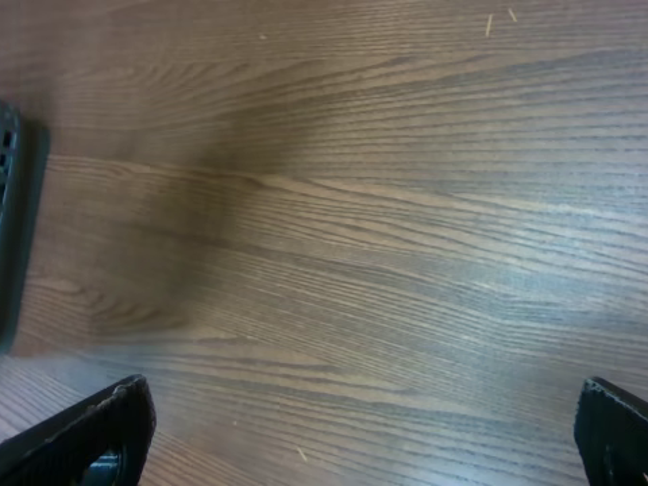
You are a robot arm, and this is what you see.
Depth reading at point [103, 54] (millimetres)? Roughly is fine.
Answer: about 612 mm
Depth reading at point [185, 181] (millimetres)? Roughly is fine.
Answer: about 506 mm
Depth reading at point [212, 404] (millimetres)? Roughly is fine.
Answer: about 451 mm
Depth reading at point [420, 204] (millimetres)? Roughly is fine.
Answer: about 367 mm
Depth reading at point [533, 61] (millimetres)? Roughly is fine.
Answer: about 333 mm
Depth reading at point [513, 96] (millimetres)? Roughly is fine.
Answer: about 338 mm
